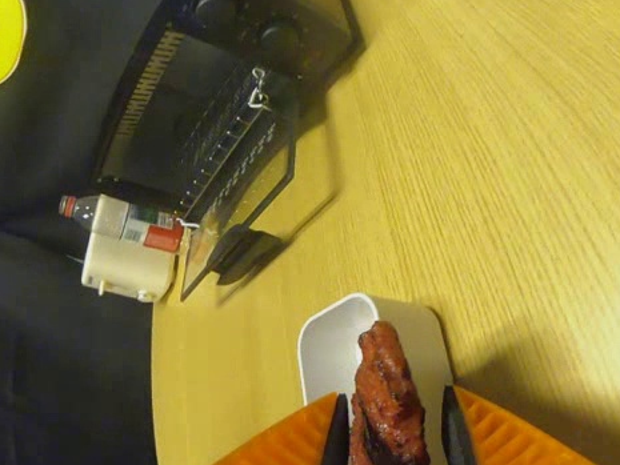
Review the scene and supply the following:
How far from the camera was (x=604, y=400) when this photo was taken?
11.5cm

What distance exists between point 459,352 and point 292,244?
0.676 ft

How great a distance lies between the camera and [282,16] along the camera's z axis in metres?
0.33

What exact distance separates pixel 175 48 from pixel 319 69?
0.466ft

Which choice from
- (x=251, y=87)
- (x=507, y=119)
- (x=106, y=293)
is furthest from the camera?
(x=106, y=293)

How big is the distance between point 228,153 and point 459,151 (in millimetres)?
267

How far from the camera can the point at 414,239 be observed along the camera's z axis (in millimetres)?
235

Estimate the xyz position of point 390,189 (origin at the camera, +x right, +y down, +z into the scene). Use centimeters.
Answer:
(5.0, -3.1, 26.8)

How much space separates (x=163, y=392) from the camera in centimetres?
65.0

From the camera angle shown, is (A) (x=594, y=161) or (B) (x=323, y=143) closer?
(A) (x=594, y=161)

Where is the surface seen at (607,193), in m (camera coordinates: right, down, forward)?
(0.115, -0.017, 0.139)

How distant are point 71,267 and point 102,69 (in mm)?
632

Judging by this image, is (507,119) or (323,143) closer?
(507,119)

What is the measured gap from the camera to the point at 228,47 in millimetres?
349

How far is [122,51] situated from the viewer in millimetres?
694

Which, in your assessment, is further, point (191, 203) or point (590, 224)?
point (191, 203)

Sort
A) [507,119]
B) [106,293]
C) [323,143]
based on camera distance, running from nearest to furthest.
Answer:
[507,119] → [323,143] → [106,293]

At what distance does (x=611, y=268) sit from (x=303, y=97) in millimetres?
340

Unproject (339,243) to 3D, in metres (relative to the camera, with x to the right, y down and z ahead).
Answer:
(0.020, 0.009, 0.303)

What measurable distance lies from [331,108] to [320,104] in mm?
30

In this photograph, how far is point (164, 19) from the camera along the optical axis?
0.31 m

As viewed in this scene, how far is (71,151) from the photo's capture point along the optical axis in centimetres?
85.4

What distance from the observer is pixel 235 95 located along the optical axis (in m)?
0.51
